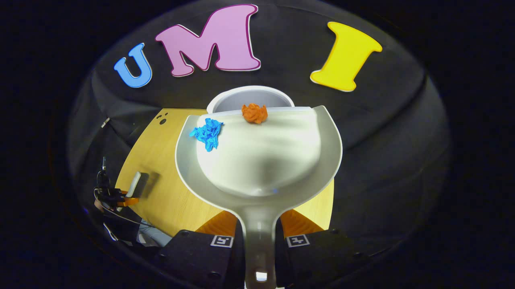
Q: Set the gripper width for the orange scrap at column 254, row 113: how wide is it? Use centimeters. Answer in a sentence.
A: The real width of the orange scrap at column 254, row 113 is roughly 3 cm.
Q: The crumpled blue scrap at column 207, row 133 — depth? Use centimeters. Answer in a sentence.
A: Along the camera's viewing axis, the crumpled blue scrap at column 207, row 133 is 17 cm out.
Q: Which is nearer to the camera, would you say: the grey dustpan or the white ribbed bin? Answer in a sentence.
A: Of the white ribbed bin and the grey dustpan, the one nearer the lens is the grey dustpan.
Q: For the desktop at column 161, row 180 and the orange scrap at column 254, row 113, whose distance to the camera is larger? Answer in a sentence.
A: Seen from the camera, of the desktop and the orange scrap at column 254, row 113 the further one is the desktop.
